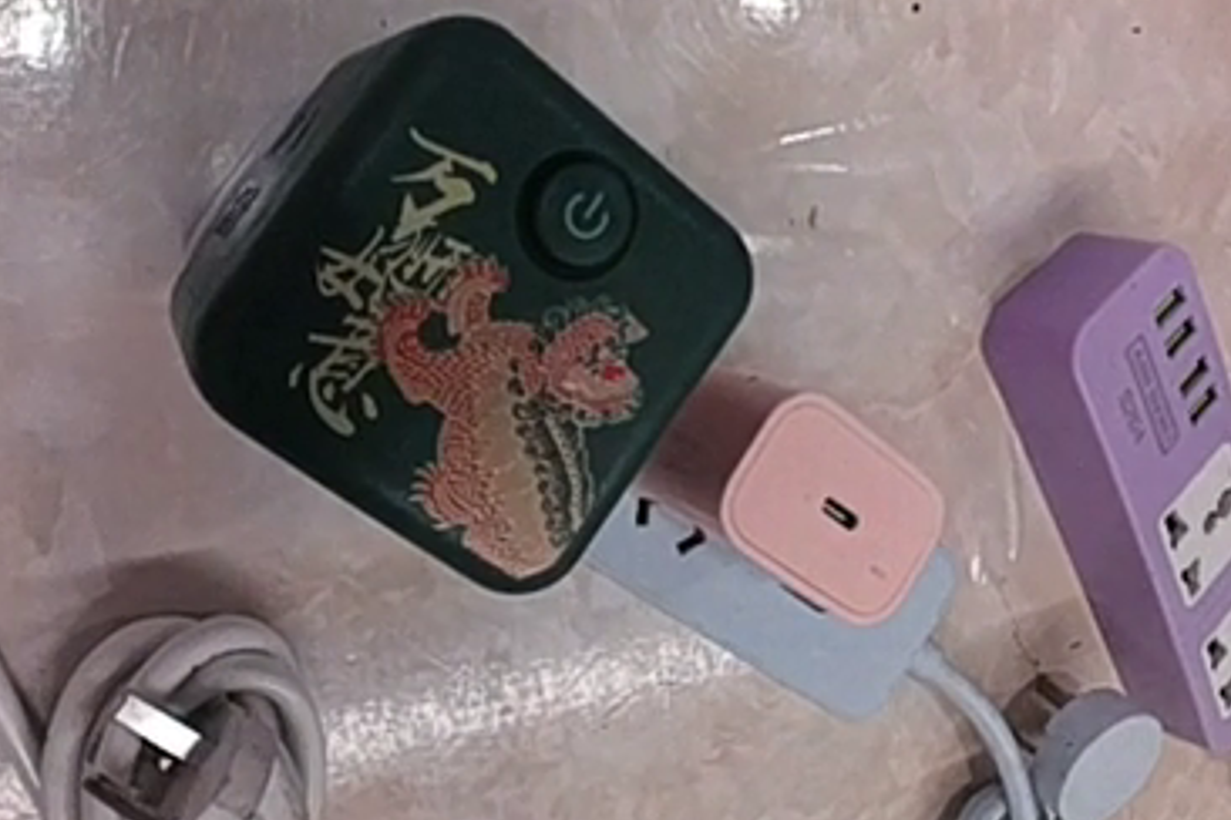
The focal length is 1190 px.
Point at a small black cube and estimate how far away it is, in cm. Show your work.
Pixel: (452, 297)
Edge pixels: (327, 484), (585, 102)
Size in the image = sqrt((585 - 327)^2 + (484 - 102)^2) = 461 px
Physical size: about 5.4 cm
Depth = focal length * physical size / size in the image = 1190 * 5.4 / 461 = 13.9 cm
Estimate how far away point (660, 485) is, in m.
0.196
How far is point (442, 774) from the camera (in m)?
0.234
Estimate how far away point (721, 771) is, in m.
0.266
